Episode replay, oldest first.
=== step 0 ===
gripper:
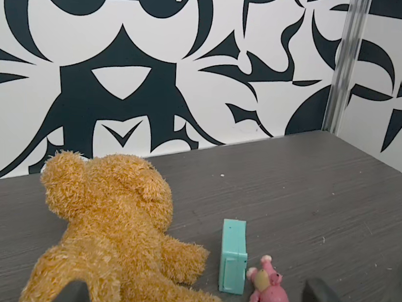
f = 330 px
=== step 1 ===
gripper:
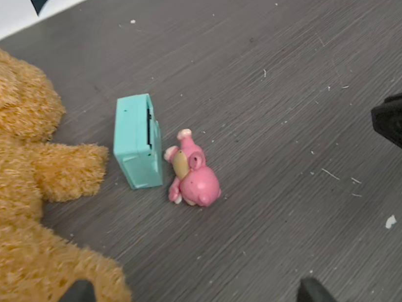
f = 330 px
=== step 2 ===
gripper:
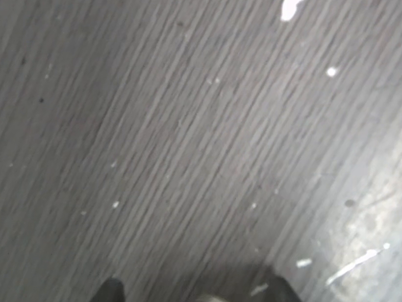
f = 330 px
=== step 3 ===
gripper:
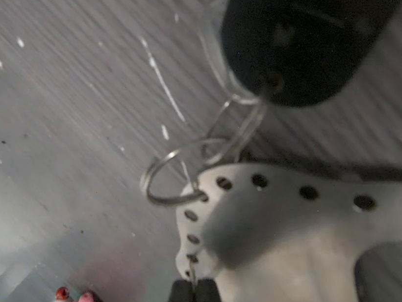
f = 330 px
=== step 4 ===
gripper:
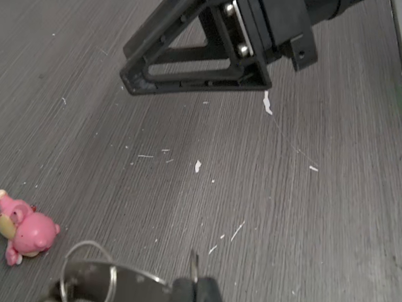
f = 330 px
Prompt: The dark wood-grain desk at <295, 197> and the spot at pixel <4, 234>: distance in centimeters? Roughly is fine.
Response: 26 cm

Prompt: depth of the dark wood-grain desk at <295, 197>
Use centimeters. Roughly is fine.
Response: 32 cm

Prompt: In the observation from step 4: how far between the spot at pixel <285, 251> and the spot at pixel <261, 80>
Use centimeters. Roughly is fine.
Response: 16 cm

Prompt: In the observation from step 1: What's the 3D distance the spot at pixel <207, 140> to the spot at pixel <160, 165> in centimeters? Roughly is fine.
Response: 5 cm

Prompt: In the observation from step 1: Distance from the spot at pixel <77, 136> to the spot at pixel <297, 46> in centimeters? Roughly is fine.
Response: 29 cm

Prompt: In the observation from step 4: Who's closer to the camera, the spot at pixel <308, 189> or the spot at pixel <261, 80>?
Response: the spot at pixel <261, 80>

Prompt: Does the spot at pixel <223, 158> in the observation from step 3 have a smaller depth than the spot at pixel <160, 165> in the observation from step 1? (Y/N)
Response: Y

